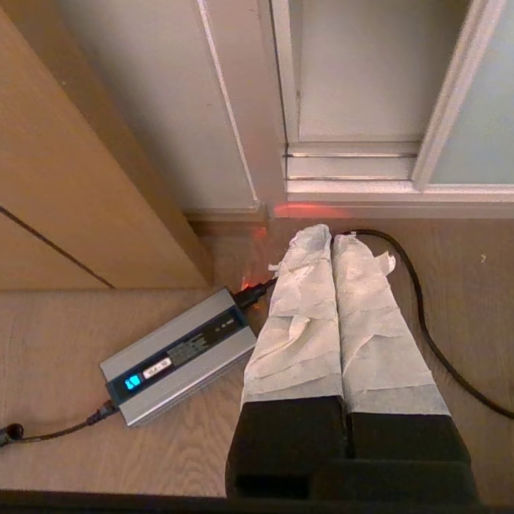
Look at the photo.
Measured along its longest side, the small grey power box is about 22.0 cm.
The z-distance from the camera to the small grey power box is 66.9 cm.
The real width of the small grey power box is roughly 10.6 cm.
